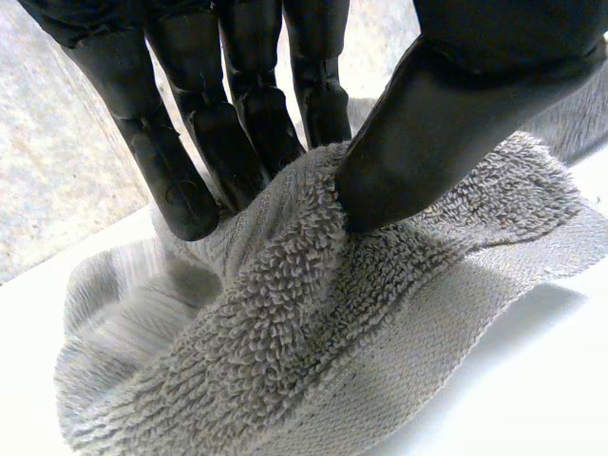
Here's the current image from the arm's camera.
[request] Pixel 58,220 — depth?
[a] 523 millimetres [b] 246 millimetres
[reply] a
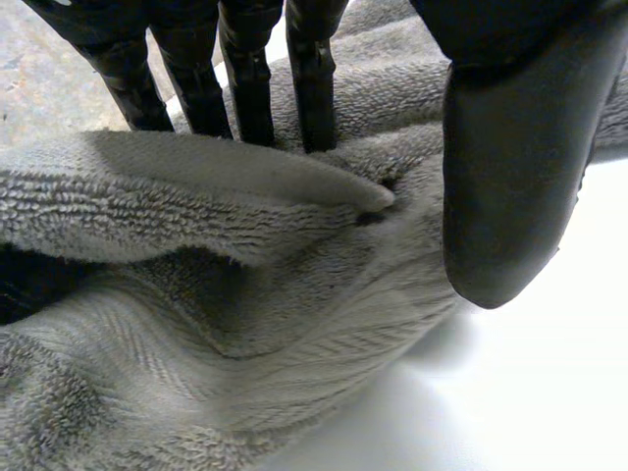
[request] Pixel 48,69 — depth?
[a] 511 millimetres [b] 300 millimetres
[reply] a
